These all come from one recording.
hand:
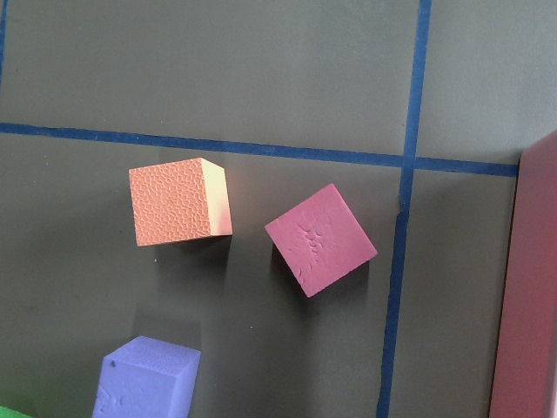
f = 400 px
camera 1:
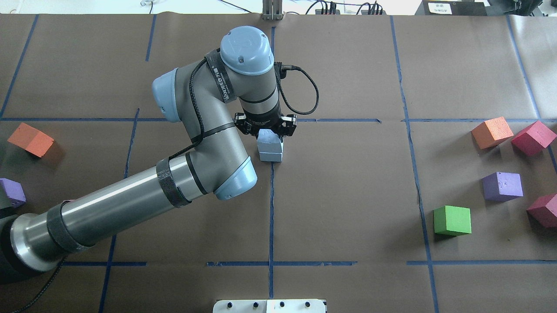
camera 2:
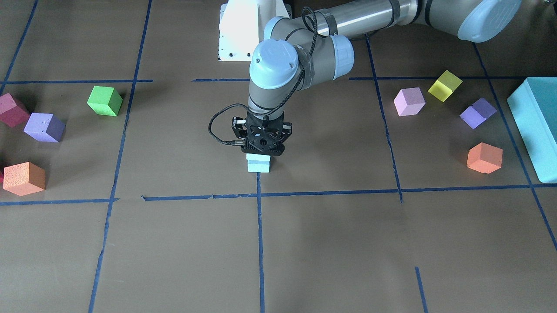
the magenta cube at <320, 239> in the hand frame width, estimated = 5.9 centimetres
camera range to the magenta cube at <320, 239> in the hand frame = 29.2 centimetres
